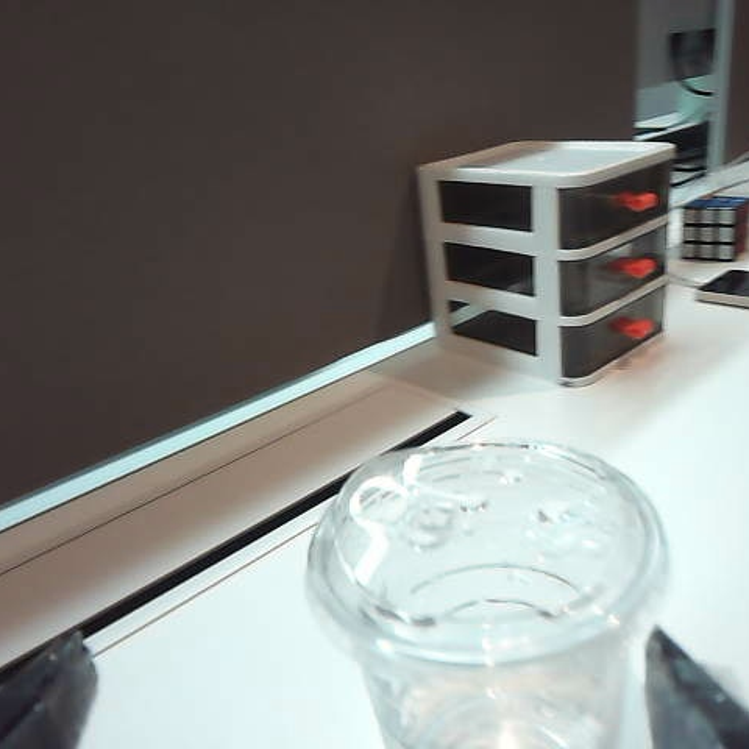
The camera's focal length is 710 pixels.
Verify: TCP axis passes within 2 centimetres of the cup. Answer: no
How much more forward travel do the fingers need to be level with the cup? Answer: 7.5 centimetres
